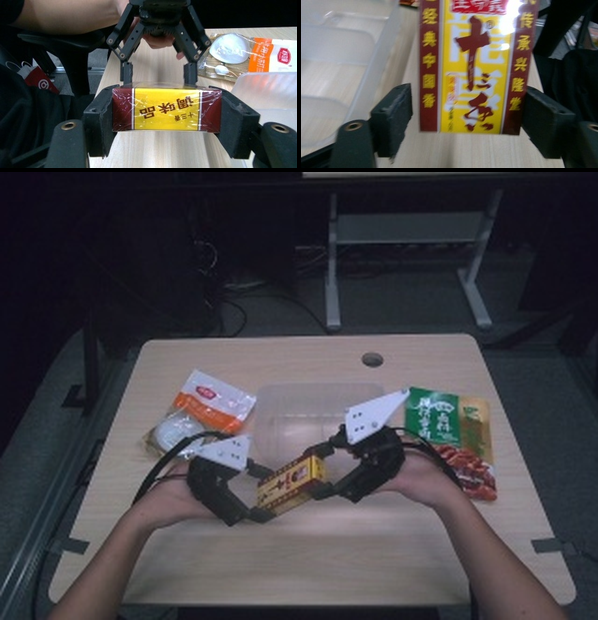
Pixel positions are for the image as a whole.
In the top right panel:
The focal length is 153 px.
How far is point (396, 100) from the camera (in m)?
0.075
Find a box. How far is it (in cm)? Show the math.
Position in the image: (476, 66)
Endpoints: (420, 64), (528, 67)
Span in pixels = √((528 - 420)² + (67 - 64)²) = 108 px
True span ≈ 5.7 cm
Depth = focal length × true span / span in pixels = 153 × 5.7 / 108 = 8.1 cm
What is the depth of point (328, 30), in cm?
16.9
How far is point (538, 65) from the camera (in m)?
0.343
